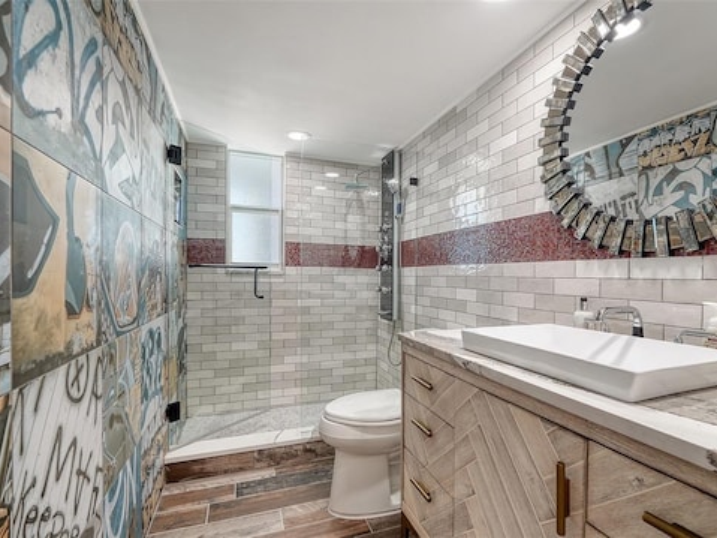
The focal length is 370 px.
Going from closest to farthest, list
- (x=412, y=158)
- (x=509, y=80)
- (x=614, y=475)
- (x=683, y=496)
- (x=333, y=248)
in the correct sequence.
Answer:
(x=683, y=496) → (x=614, y=475) → (x=509, y=80) → (x=412, y=158) → (x=333, y=248)

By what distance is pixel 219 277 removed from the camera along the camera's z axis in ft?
10.9

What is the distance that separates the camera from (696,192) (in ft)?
3.36

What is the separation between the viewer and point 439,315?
2.50 metres

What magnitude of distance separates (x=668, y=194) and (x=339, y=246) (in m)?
2.65

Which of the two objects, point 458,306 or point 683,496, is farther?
point 458,306

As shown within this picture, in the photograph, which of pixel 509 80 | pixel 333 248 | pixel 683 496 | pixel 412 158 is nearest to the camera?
pixel 683 496

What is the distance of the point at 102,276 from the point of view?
50.6 inches

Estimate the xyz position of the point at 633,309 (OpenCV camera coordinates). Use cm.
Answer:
(96, 14, 118)

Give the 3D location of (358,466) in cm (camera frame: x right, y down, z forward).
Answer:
(1, 108, 202)

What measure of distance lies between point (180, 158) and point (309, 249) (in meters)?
1.25

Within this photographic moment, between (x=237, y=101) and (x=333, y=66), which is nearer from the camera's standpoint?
(x=333, y=66)

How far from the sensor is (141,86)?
5.84ft

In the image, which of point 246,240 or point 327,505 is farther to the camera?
point 246,240

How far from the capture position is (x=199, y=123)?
2.86 meters

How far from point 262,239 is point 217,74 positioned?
1.55 meters

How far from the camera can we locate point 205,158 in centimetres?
325

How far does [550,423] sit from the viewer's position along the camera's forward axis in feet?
2.78

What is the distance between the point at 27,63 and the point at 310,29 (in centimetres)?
118

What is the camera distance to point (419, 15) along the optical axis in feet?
5.07

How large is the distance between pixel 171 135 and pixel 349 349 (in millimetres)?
2176

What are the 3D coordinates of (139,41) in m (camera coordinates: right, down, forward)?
(-0.97, -1.03, 1.76)

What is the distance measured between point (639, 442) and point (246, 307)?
10.2 feet
